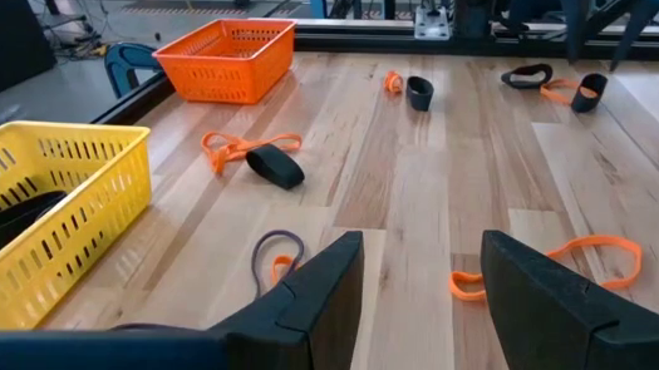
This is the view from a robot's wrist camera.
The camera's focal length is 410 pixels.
- how far in front of the tool tip is the yellow basket seen at (84, 159), along the approach
Reply in plain English.
- The fingertips would come level with the yellow basket seen at (84, 159) after a forward move of 0.19m.
- By how much should the gripper move forward to bring its tips level with the orange basket seen at (225, 64)? Reply in plain English.
- Counting only the direction the gripper points, the orange basket seen at (225, 64) is ahead of the jaw tips by 0.34m.
- For alignment with the orange basket seen at (225, 64), what lateral step should the arm take? Reply in plain English.
- The side offset from the fingertips to the orange basket seen at (225, 64) works out to 0.18m to the left.
